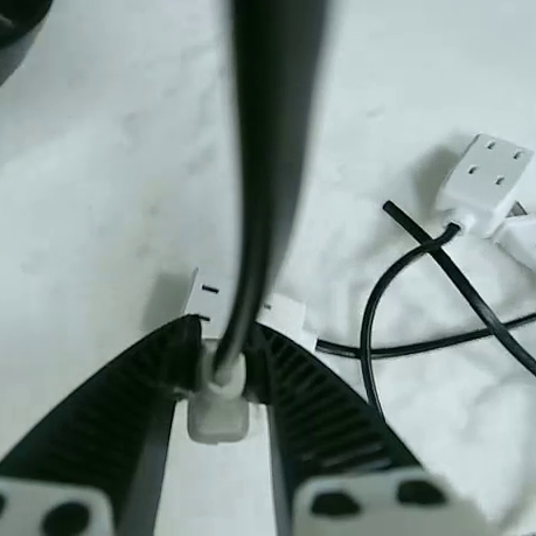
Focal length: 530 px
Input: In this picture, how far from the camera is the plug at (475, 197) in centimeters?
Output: 22.8
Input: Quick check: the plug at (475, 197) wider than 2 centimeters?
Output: yes
